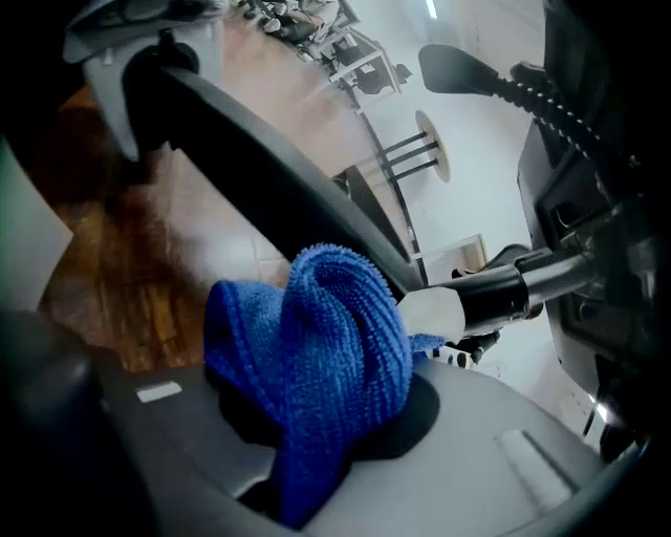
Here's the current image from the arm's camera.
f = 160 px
Q1. How far does the surface at <392, 154> lie from the point of view of this shot? Roughly is fine. Reply in plain English.
A1. 199 cm, roughly.

Q2. Distance of the surface at <269, 151> relative to the surface at <413, 229>? Roughly is fine. Reply in plain English.
A2. I get 260 cm.

Q3. i need the depth for the surface at <403, 166>
Roughly is fine. Reply in plain English.
A3. Its depth is about 201 cm.

Q4. Say the depth of the surface at <439, 186>. Roughly is fine. Reply in plain English.
A4. The surface at <439, 186> sits about 191 cm away.

Q5. How much farther off is the surface at <458, 227> than the surface at <269, 151>? Roughly is fine. Reply in plain English.
A5. 184 cm more distance.

Q6. How much distance lies between the surface at <392, 154> and the surface at <396, 152>, point to point? Roughly is fine. Reply in plain English.
A6. About 7 cm apart.

